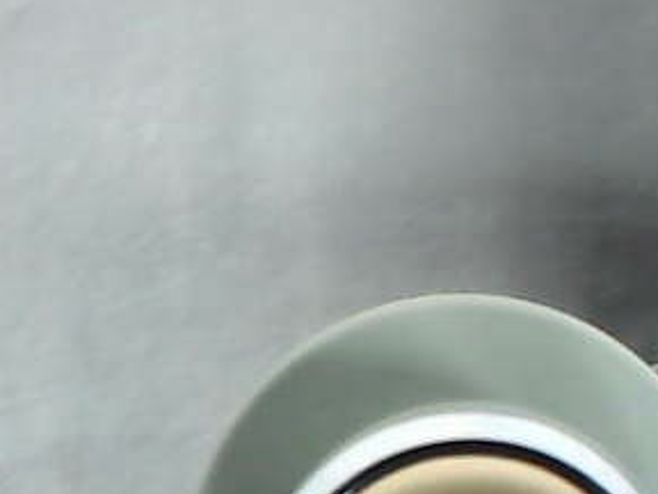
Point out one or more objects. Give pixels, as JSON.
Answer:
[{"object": "glass lid", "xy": [183, 218]}]

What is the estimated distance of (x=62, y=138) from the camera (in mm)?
475

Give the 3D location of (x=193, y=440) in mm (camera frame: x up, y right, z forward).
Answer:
(-79, -55, 430)

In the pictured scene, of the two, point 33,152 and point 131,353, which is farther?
point 33,152

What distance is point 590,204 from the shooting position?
0.411 metres

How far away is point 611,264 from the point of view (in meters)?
0.403

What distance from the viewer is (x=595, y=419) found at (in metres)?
0.116

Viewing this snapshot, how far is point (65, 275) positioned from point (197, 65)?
4.16 inches

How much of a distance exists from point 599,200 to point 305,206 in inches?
4.82

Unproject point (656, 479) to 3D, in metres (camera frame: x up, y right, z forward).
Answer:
(-0.028, 0.040, 0.121)

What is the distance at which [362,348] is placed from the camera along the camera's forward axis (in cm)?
12.3

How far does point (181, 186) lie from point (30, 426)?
0.382 ft

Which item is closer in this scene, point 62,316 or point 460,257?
point 460,257

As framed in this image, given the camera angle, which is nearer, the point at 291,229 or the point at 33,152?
the point at 291,229

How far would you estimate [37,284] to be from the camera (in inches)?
18.18

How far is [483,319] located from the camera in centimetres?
12.1

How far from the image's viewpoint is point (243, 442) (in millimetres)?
129

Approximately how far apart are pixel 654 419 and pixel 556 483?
1.03 inches
